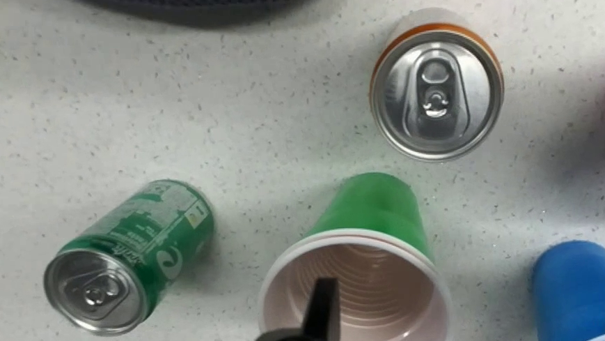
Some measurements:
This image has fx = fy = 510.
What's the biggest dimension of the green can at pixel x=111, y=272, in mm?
about 112 millimeters
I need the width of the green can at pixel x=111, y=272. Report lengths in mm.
about 51 millimeters
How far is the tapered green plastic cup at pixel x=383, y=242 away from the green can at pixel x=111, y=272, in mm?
about 152 millimeters
